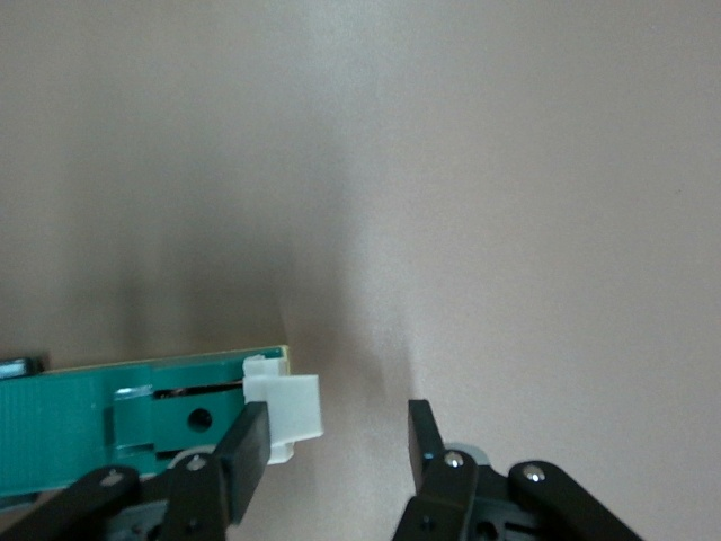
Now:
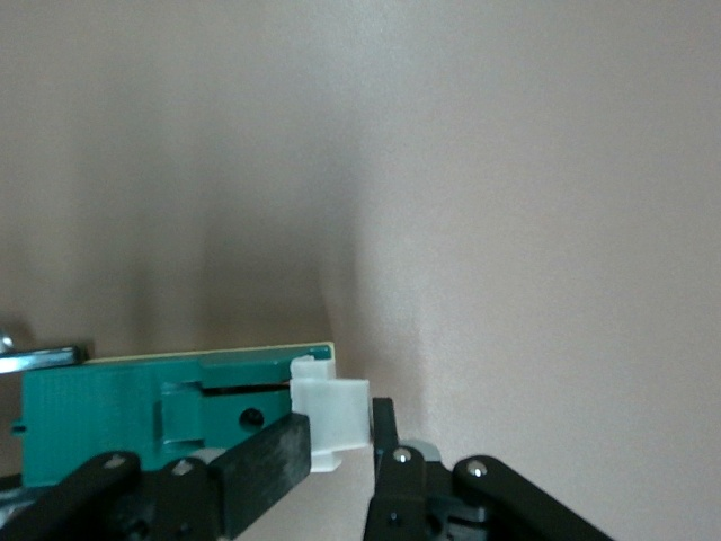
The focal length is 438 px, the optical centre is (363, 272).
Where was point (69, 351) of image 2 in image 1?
[20, 362]
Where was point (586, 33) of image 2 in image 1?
[523, 43]
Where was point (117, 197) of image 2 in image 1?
[71, 210]
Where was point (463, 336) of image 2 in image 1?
[416, 334]
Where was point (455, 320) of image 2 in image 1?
[408, 319]
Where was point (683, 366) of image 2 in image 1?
[628, 356]
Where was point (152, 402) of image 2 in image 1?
[104, 409]
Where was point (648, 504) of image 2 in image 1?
[600, 490]
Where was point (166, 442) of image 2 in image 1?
[118, 447]
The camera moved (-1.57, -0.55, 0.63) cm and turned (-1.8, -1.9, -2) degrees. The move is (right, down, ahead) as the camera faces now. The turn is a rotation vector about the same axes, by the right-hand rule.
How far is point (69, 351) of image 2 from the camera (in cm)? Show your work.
Same point in image 1: (20, 362)
Lens distortion: small
Without the rotation = (20, 362) rotated by (1.8, 1.9, 2) degrees = (42, 334)
Disparity in x = 42 − 69 = -27 px
Pixels from centre = 42 − 363 = -321 px
Depth = (focal length × move right − pixels from centre × move ahead) / disparity = (438 × (-1.57) − (-321) × 0.63) / (-27) = (-687.66 − (-202.23)) / (-27) = -485.43 / (-27) = 18.0 cm
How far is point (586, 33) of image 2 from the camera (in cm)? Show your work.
Same point in image 1: (523, 43)
Lens distortion: small
Without the rotation = (523, 43) rotated by (1.8, 1.9, 2) degrees = (551, 28)
Disparity in x = 551 − 586 = -35 px
Pixels from centre = 551 − 363 = 188 px
Depth = (focal length × move right − pixels from centre × move ahead) / disparity = (438 × (-1.57) − 188 × 0.63) / (-35) = (-687.66 − 118.44) / (-35) = -806.1 / (-35) = 23.0 cm
